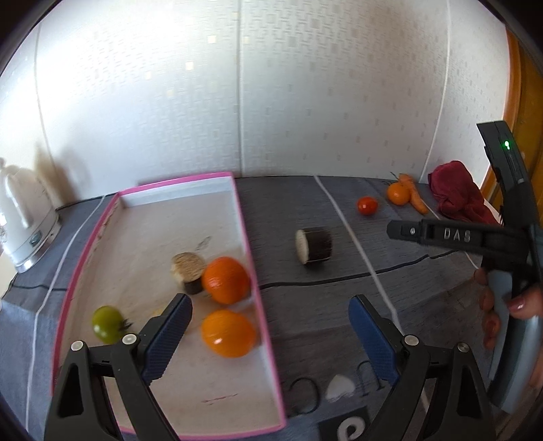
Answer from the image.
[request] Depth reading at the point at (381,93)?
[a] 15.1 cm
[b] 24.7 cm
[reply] b
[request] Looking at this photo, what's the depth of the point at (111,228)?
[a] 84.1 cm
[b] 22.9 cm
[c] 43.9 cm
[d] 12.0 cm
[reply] b
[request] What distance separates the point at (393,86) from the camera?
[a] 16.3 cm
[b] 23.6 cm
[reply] b
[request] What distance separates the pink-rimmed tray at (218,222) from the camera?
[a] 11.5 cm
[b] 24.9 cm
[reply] b
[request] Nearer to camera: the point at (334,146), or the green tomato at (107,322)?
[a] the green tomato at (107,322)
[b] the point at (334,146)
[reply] a
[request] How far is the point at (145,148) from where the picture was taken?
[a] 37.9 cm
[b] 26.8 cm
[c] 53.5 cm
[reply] b
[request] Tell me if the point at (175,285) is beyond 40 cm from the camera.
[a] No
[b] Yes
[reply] a
